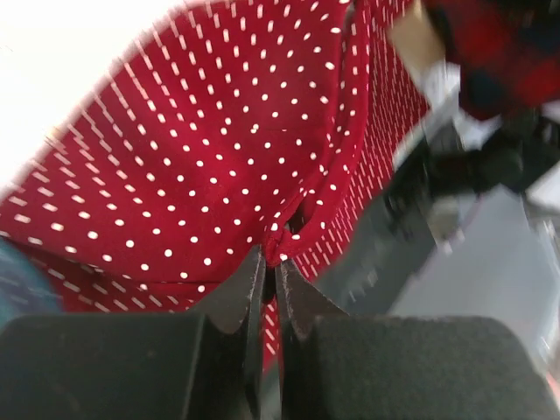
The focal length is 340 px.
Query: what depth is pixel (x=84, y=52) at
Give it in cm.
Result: It's 23.0 centimetres away.
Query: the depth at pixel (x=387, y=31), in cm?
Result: Around 40.3 centimetres.
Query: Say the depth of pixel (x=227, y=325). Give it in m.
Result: Around 0.068 metres.
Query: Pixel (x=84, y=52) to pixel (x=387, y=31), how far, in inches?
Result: It comes to 13.1 inches.
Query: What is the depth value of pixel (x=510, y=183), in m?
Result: 0.364 metres, roughly.
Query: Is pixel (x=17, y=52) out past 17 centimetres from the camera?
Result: Yes.
